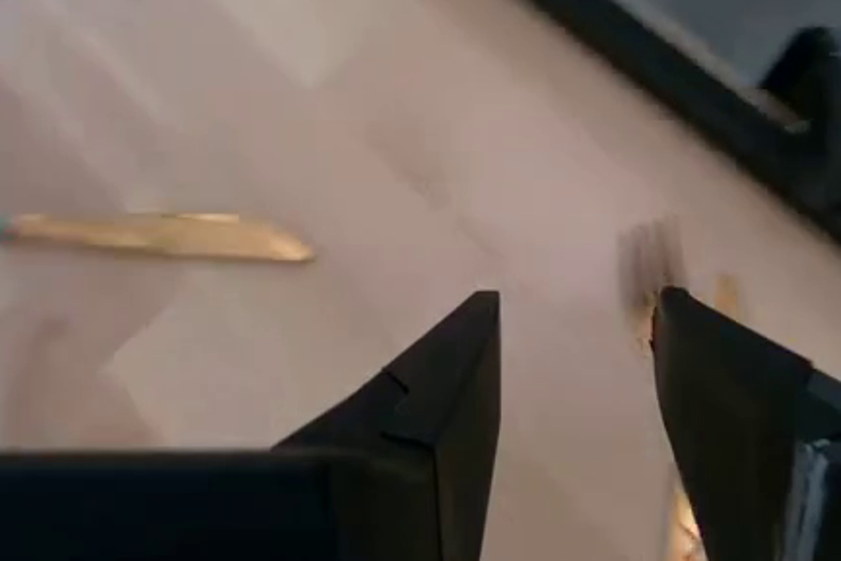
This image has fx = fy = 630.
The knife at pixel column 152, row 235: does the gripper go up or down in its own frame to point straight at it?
Down
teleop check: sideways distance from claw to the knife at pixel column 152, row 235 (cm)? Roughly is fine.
Left: 16 cm
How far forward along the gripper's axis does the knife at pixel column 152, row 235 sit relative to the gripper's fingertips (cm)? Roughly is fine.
15 cm
